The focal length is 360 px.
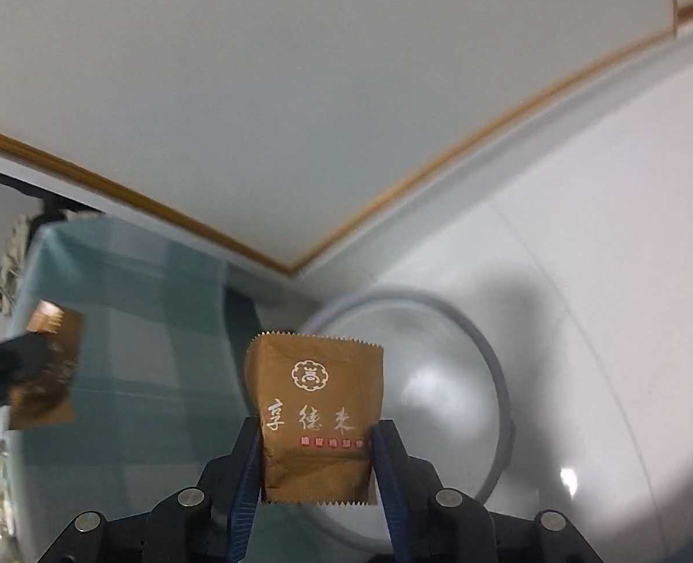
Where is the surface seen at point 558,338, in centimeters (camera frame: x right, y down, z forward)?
(23.3, 5.3, 33.3)

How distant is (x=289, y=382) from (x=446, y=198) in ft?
1.010

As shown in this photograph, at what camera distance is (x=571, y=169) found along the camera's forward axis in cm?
36.8

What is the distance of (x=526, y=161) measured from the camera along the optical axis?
1.192 feet

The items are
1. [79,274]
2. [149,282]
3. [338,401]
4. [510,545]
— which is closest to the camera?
[510,545]

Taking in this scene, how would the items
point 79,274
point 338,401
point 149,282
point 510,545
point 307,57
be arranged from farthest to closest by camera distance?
point 149,282 → point 79,274 → point 307,57 → point 338,401 → point 510,545

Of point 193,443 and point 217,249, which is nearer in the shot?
point 193,443

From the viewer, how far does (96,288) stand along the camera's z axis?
10.71 inches

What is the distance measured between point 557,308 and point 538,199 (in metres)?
0.136

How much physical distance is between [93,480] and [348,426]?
21.1 cm

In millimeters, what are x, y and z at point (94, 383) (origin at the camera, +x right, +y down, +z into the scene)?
(-202, 75, 223)

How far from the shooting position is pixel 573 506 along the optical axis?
26.3 cm

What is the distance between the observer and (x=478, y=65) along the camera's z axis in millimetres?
246

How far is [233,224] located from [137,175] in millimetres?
99

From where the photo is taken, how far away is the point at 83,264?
272 millimetres

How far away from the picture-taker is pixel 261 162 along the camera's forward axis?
0.261 meters

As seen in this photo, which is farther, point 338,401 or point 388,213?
point 388,213

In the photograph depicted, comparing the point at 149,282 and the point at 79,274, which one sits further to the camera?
the point at 149,282

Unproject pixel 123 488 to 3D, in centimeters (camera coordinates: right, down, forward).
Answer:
(-16.4, 14.7, 18.9)

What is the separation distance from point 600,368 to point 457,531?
1.143ft

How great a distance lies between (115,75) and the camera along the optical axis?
0.155 m

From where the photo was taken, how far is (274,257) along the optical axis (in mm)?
354

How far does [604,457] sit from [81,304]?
53.9cm
